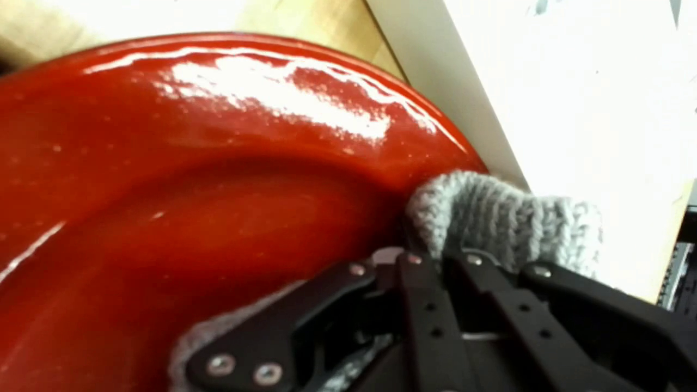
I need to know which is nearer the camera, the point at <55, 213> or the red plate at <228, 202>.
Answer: point at <55, 213>
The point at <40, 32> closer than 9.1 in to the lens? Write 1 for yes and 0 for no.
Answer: 1
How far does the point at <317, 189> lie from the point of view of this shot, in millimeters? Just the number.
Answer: 148
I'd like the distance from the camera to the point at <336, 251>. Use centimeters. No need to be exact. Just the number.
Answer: 16
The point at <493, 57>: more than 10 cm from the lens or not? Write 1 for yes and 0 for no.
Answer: 1
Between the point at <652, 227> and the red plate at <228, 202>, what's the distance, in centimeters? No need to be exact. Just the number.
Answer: 33
